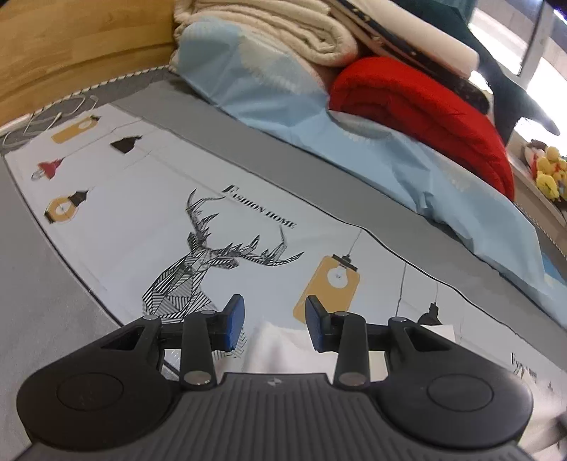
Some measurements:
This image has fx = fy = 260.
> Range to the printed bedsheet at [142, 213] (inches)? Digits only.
13.5
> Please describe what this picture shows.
A black gripper with blue fingertips is positioned over a white sheet printed with a deer and hanging ornaments, which lies on a grey surface with further fabrics and folded cloths beyond it.
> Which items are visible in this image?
A black gripper with blue tips, a white printed sheet, a light blue cloth, a red folded cloth, cream and dark fabrics, a grey surface, a wooden panel and a small yellow object are visible.
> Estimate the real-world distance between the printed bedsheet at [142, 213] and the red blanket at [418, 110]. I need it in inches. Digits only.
23.4
